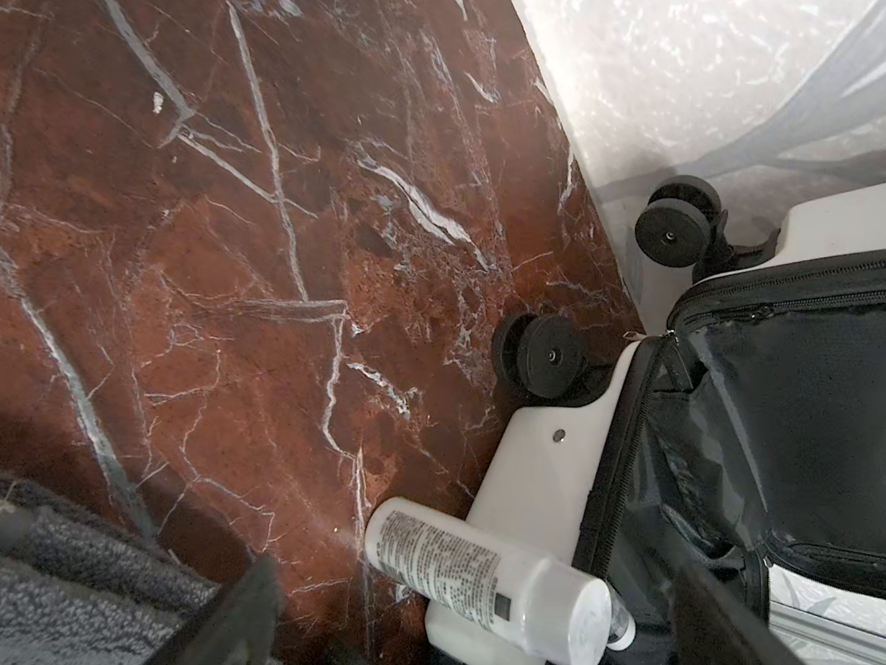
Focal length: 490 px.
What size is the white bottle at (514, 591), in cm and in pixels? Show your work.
Physical size ≈ 14.2 cm
Opposite edges: (369, 521), (609, 638)
Apparent size = √((609 − 369)² + (638 − 521)²) = 267 px
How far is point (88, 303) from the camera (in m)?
0.196
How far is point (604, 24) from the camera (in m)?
0.416
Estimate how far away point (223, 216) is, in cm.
23.4
